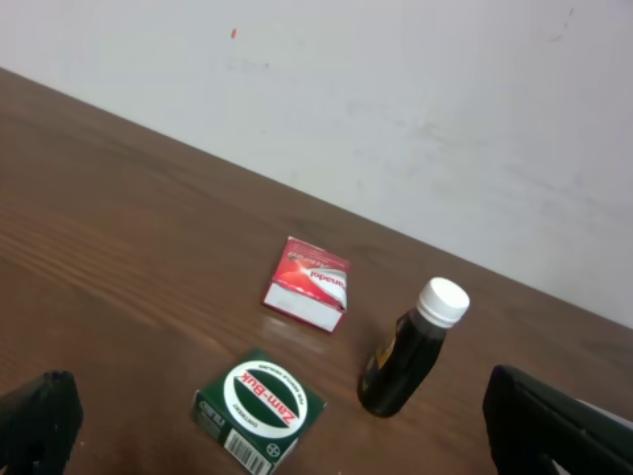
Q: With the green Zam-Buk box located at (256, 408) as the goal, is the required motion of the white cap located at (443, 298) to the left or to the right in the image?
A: left
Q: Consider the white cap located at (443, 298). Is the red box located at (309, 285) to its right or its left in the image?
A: left
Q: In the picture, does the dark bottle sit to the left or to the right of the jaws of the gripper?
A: right
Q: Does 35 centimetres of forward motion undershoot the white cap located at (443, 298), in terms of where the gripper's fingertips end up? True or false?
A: false
